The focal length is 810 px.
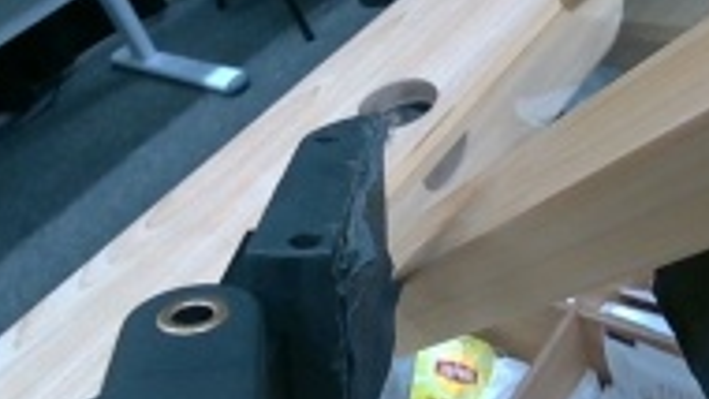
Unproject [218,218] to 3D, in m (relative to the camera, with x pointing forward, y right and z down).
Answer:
(0.457, -0.072, 0.010)

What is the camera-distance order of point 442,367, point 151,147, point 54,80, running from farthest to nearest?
point 54,80
point 151,147
point 442,367

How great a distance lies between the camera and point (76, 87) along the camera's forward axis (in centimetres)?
222.9

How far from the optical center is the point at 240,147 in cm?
50.5

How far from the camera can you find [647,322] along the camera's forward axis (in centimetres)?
22.5

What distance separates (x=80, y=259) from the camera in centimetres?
165.3

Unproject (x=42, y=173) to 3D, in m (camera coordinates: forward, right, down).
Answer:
(1.954, -0.695, -0.059)

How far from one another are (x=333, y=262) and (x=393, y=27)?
1.612 ft

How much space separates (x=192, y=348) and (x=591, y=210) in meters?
0.04

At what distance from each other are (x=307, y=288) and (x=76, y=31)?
2.39 meters

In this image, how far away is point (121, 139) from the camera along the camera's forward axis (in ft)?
6.42

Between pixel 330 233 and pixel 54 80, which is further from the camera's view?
pixel 54 80

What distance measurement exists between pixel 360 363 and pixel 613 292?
0.18 m

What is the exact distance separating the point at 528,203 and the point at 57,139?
2.10 meters

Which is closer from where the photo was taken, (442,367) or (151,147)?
(442,367)

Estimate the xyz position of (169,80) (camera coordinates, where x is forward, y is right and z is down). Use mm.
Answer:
(2095, -447, -296)

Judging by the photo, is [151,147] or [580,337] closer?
[580,337]

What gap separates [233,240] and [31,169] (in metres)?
1.68

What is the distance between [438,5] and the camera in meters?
0.56

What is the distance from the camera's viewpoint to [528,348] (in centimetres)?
25.5

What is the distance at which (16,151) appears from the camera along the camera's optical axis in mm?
2075

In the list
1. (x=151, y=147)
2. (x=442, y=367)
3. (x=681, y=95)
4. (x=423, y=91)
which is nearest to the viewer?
(x=681, y=95)

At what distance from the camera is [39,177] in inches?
76.70
